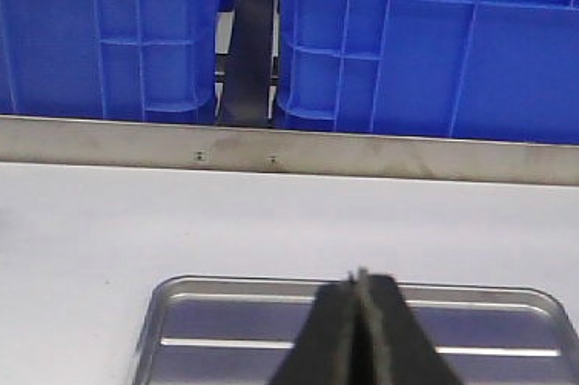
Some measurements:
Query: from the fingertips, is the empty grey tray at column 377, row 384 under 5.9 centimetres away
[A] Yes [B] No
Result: A
